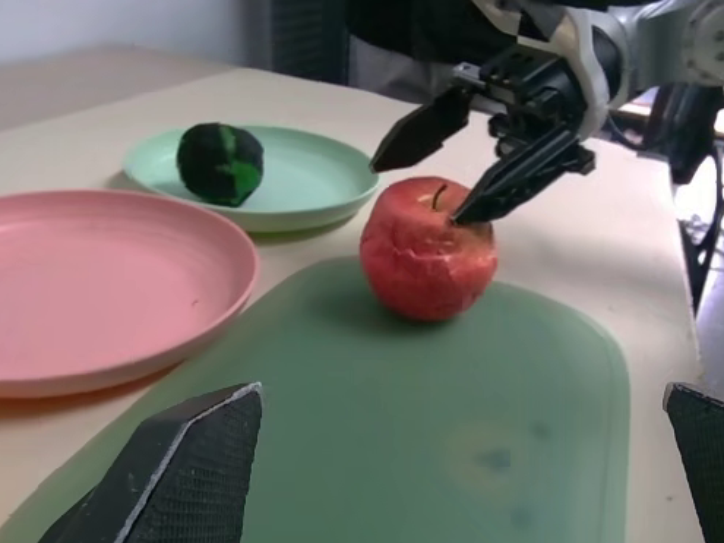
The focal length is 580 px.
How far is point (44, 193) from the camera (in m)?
0.357
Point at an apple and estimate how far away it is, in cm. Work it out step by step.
Location: (427, 249)
Opposite edges: (428, 177), (428, 321)
Size in pixels = 321 − 177 = 144 px
Physical size ≈ 7.9 cm
Distance = focal length × physical size ÷ size in pixels = 580 × 7.9 ÷ 144 = 31.8 cm
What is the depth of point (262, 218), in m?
0.385
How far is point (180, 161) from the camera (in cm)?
39.6
